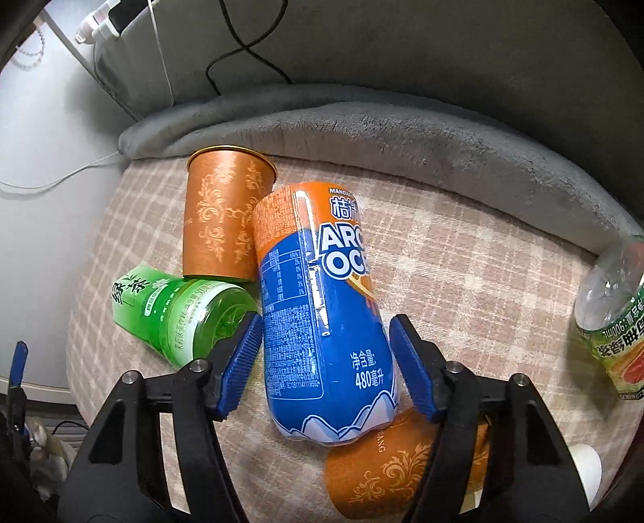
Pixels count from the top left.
How far is the surface at (234, 69) from where the picture was taken? -> About 17.5 cm.
how far apart the surface at (234, 69) and the blue-and-orange plastic bottle @ (322, 318) -> About 23.1 cm.
how far is it the surface at (295, 333) to the surface at (368, 64) -> About 17.7 cm.
camera to the blue-and-orange plastic bottle @ (322, 318) distance pls -> About 9.6 cm.
Who is nearer to the camera, the surface at (368, 64) or the surface at (295, 333)? -> The surface at (295, 333).
